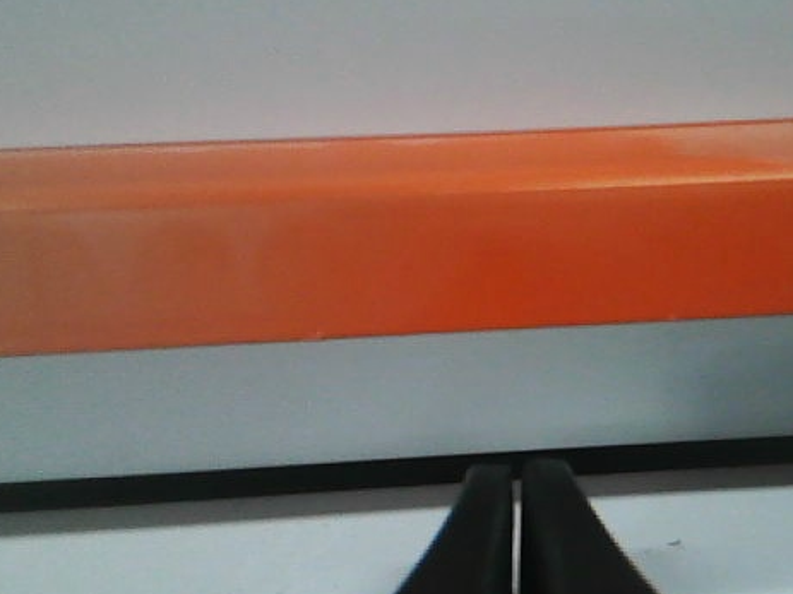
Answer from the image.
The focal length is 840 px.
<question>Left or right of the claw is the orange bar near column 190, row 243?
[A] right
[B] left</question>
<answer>[B] left</answer>
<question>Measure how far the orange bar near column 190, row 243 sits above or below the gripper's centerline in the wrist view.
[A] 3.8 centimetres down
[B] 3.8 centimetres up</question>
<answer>[B] 3.8 centimetres up</answer>
